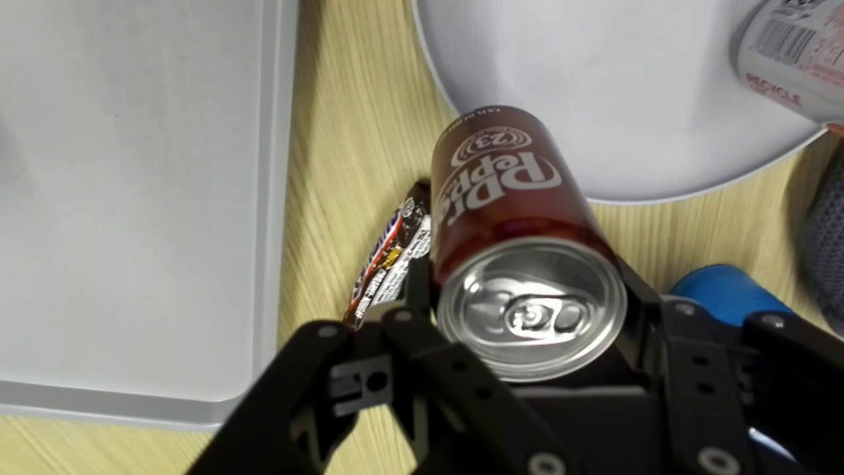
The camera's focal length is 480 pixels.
- the can at pixel 531,305 span across (m): 0.05
- the rectangular gray tray at pixel 148,81 camera distance (m): 0.26
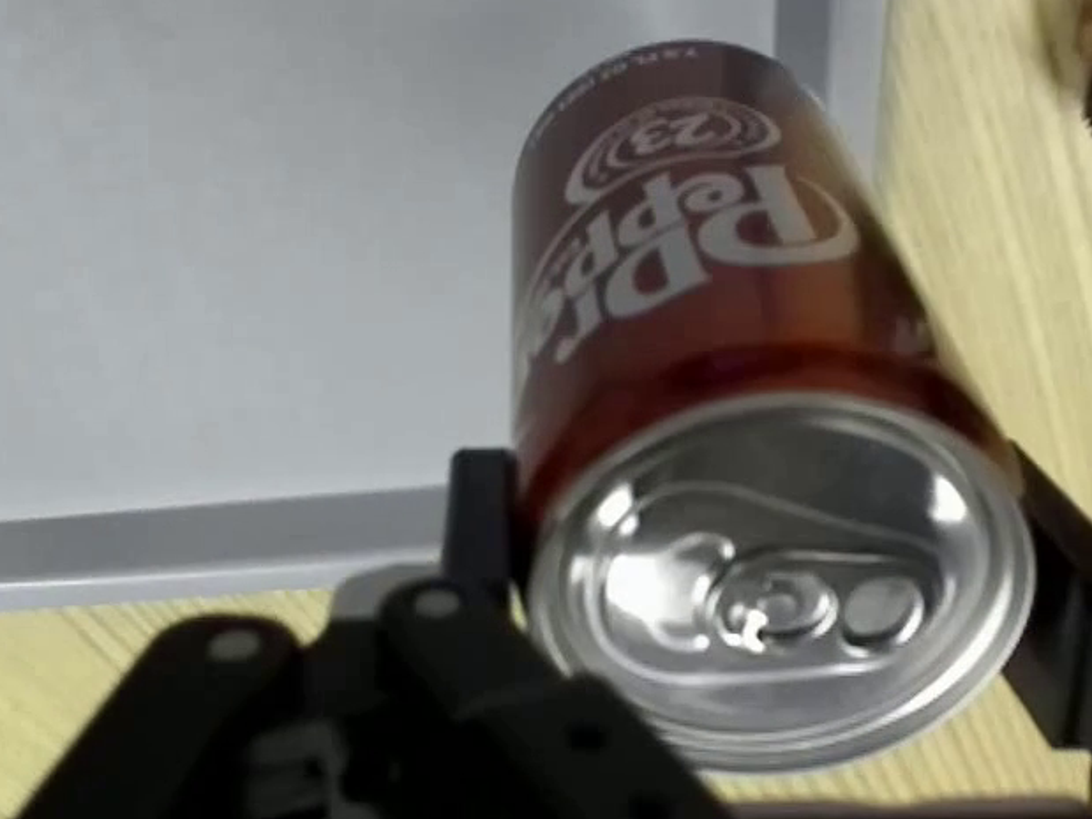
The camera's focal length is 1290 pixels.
- the can at pixel 780,581 camera distance (m): 0.14
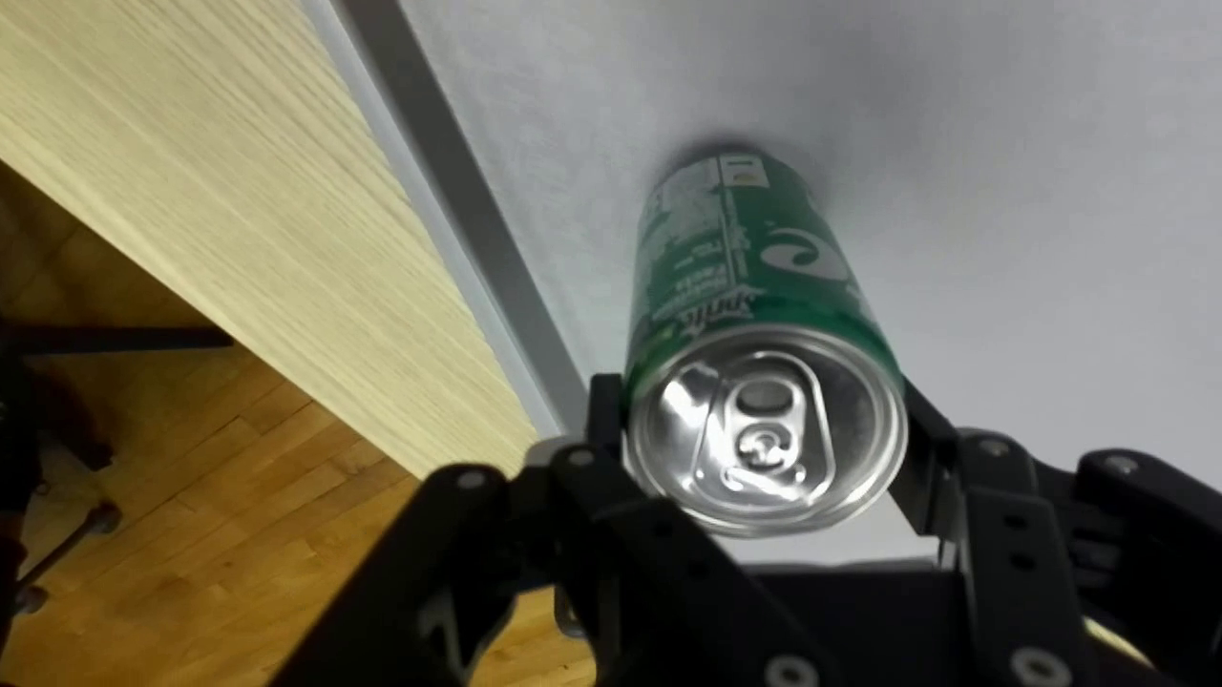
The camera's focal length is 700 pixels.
- the green Sprite can at pixel 766,383 camera distance (m): 0.14
